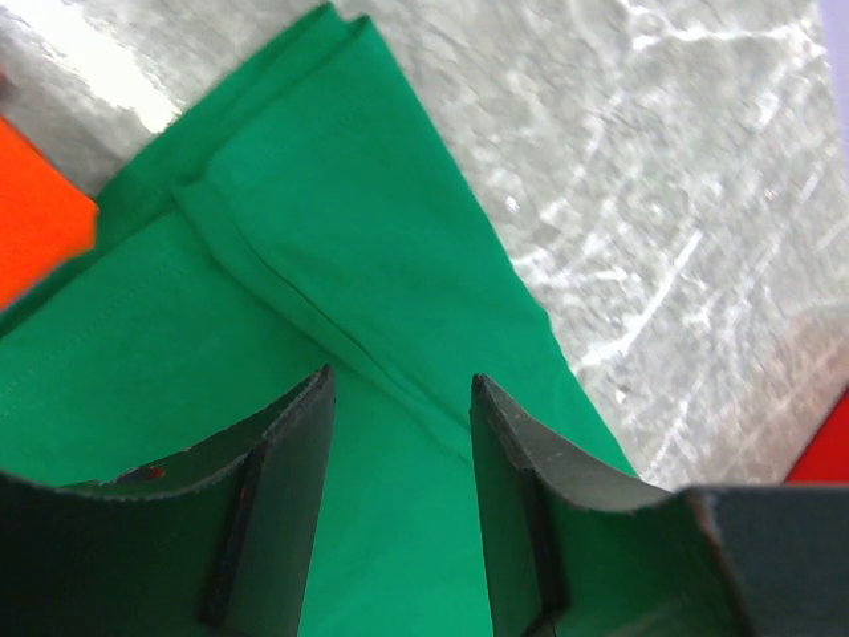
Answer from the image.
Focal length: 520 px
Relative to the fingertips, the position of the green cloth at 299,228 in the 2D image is higher.
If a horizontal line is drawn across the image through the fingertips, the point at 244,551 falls below it.
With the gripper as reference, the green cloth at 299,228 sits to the left.
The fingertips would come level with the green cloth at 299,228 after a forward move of 8.1 centimeters.
